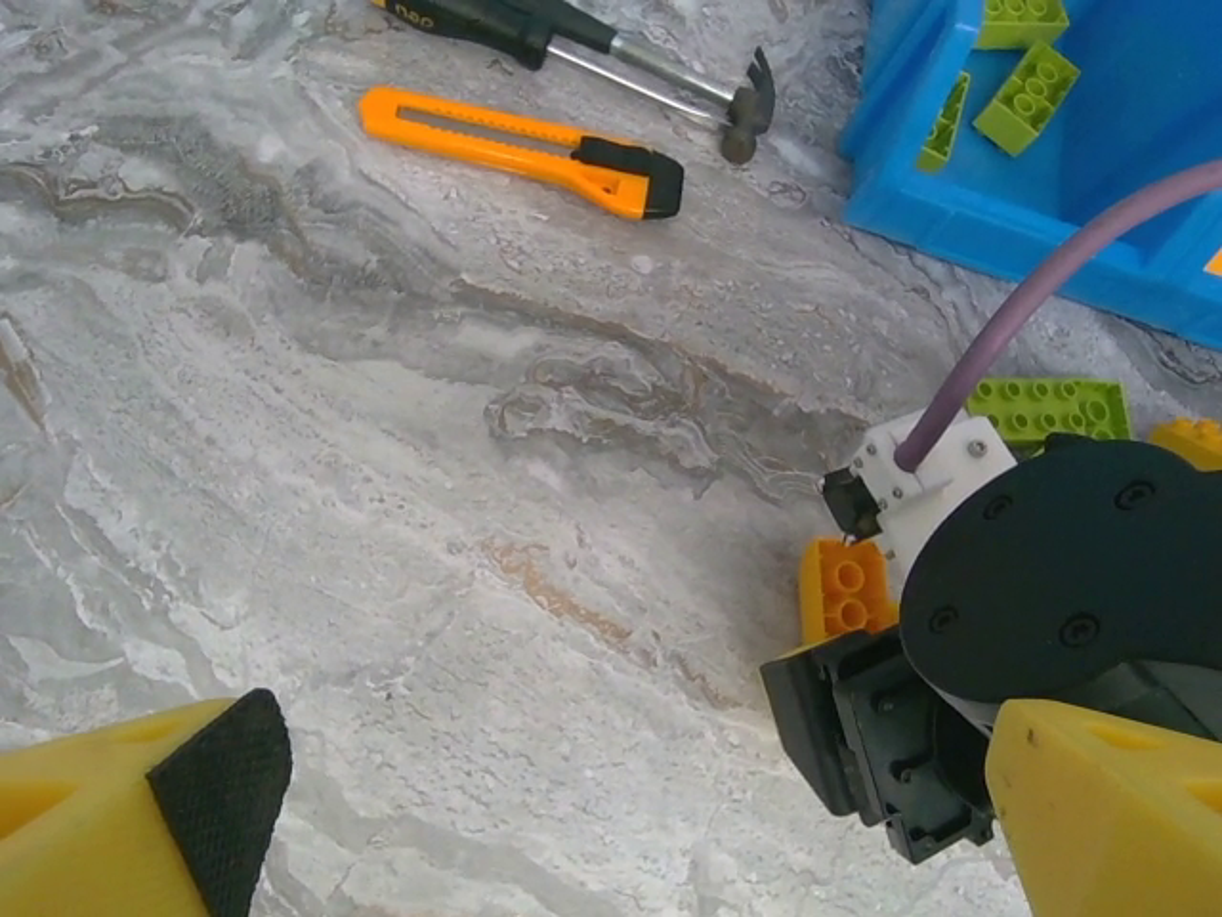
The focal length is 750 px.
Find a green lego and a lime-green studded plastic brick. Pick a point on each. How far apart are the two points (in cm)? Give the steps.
Green lego: pixel (1007, 33), depth: about 43.2 cm
Lime-green studded plastic brick: pixel (1041, 81), depth: about 41.7 cm
Offset in the image plane: about 3.7 cm
Depth offset = 43.2 - 41.7 = 1.5 cm
Distance = sqrt(offset in the image plane^2 + depth offset^2) = sqrt(3.7^2 + 1.5^2) = 4.0 cm
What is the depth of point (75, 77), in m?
0.33
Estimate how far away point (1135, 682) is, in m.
0.11
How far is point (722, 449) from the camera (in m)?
0.34
